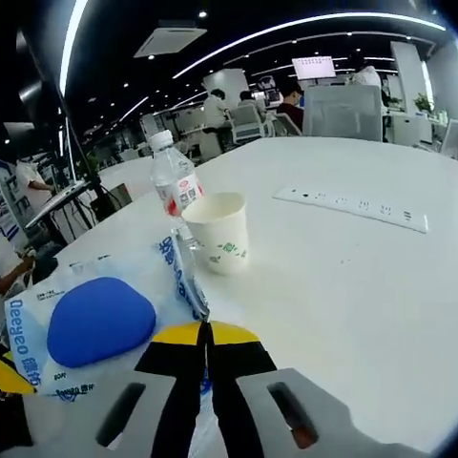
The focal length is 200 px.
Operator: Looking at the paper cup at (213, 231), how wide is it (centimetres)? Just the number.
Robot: 6.0
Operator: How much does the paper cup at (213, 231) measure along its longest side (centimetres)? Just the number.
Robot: 10.2
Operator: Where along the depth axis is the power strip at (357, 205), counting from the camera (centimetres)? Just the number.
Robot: 26.7
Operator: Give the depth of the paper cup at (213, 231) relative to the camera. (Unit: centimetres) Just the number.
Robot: 21.2
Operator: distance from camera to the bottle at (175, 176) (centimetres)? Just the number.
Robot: 26.1
